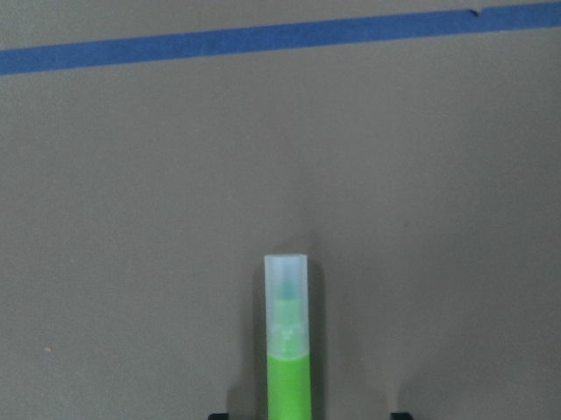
Prompt: Need depth of the spot at pixel column 419, row 311 from the camera.
Response: ~158 mm

Prompt: Estimate the distance between the camera and the spot at pixel column 469, row 391.
Response: ~157 mm

Prompt: How far away does the spot at pixel column 544, row 182 sit from the point where this was shot?
Response: ~159 mm

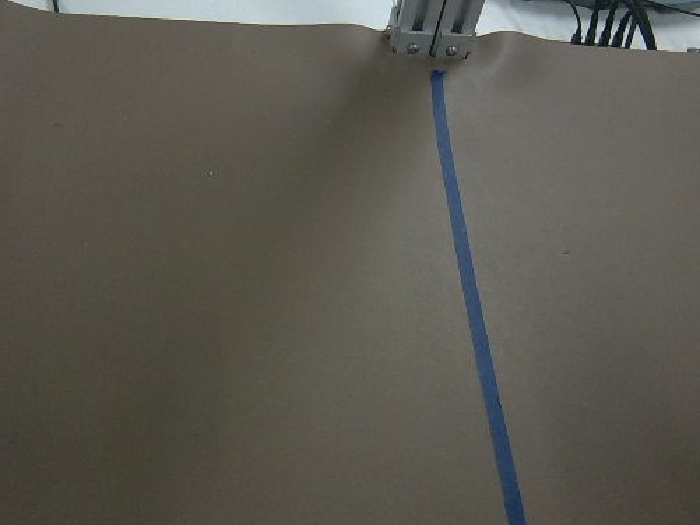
Prompt: Need depth of the spot at pixel column 436, row 74 from the camera.
Response: ~515 mm

Prompt: Estimate the distance between the camera and the spot at pixel column 32, row 355.
Response: ~368 mm

Prompt: How far away does the spot at pixel column 453, row 34 sit from the point where this was shot?
Response: ~506 mm

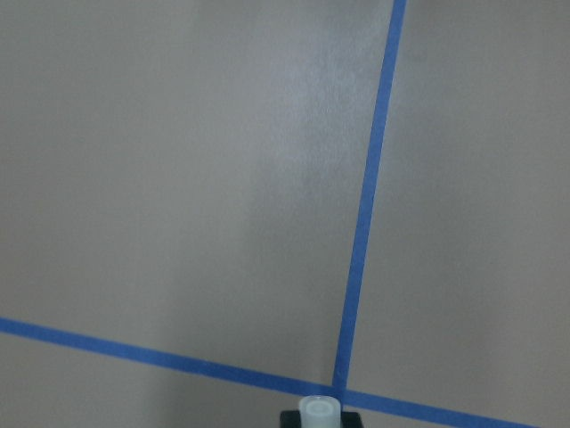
Prompt: Need depth of the spot at pixel column 402, row 132 from the camera.
Response: ~320 mm

Prompt: Estimate the distance between the camera and the spot at pixel column 175, row 214.
Response: ~313 mm

Prompt: How far away does the spot at pixel column 198, row 152 sit from the point where this was shot?
Response: ~323 mm

